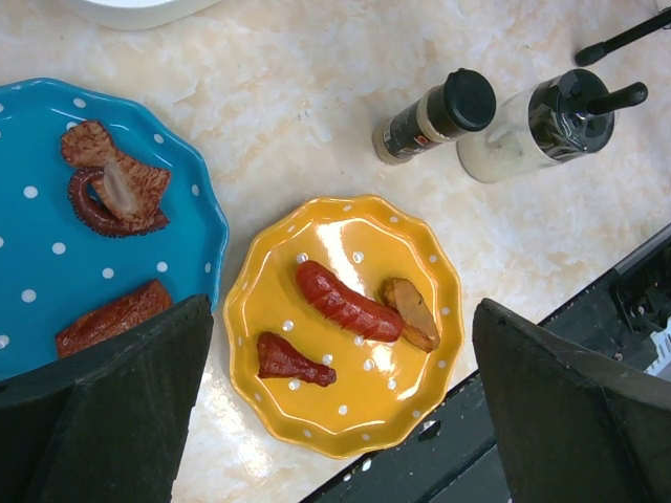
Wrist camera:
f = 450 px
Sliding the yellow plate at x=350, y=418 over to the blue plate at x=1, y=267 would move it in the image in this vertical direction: up.
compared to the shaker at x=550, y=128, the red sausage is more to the left in this shot.
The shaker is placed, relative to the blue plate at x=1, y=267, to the right in this shot.
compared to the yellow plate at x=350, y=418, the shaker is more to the right in this shot.
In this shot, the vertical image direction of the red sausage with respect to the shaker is down.
